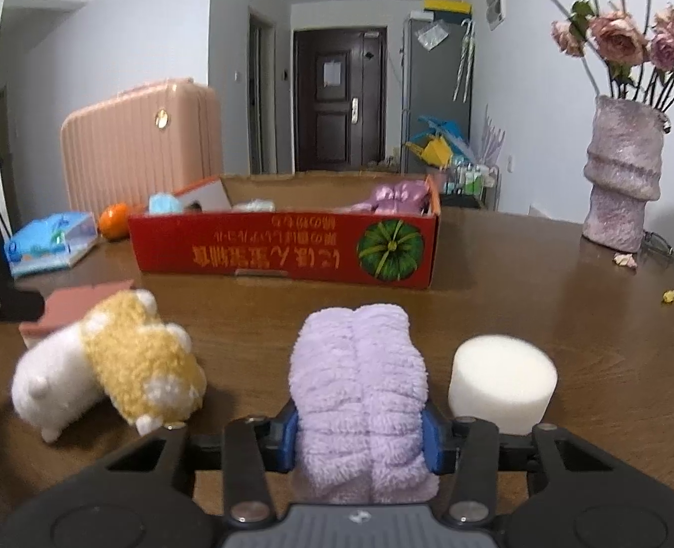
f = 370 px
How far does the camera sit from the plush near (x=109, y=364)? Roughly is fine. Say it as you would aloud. One hundred seventy millimetres
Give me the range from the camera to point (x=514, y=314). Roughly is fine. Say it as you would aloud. Two hundred ninety-six millimetres
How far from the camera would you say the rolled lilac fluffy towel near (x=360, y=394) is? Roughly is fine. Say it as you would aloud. One hundred sixteen millimetres
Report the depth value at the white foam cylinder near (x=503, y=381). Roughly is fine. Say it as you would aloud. One hundred seventy-three millimetres
